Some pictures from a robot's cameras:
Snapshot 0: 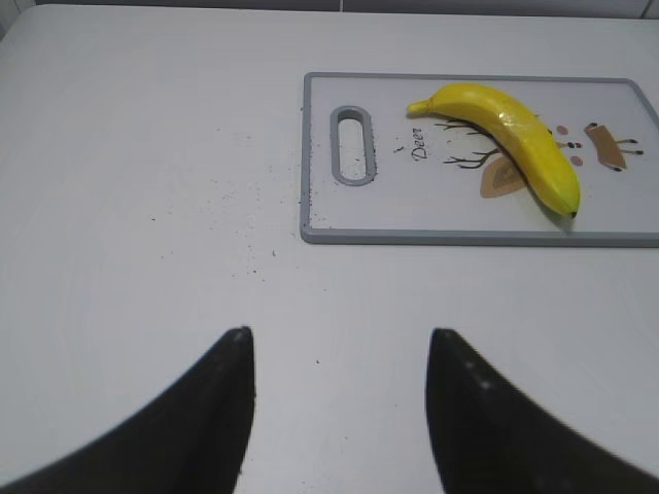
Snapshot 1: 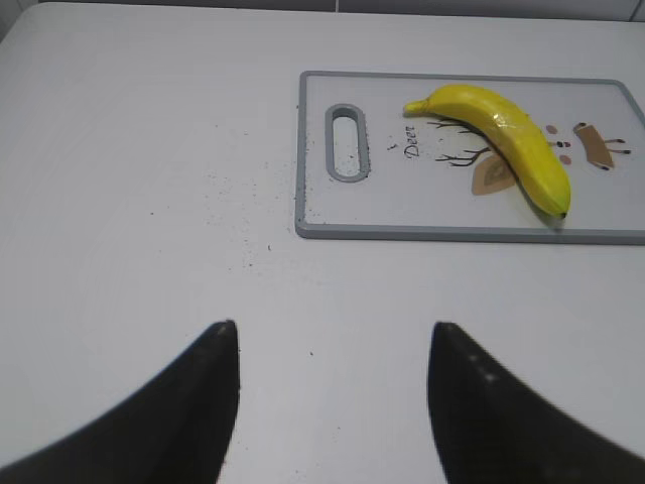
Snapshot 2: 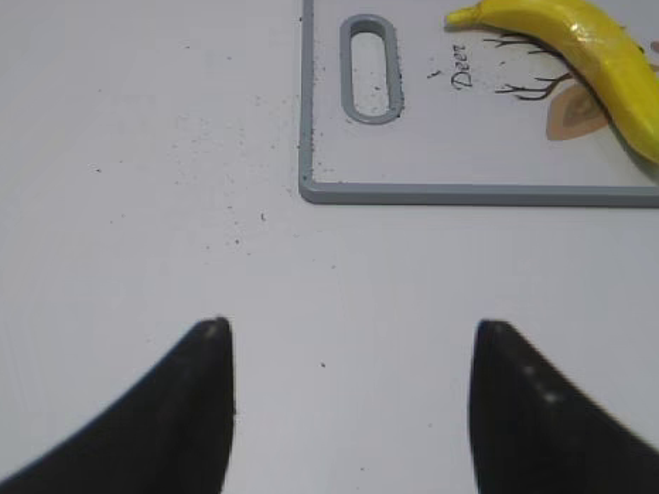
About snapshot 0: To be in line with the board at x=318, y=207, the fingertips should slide 0.016 metres to the left.
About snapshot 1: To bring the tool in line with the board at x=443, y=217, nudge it right.
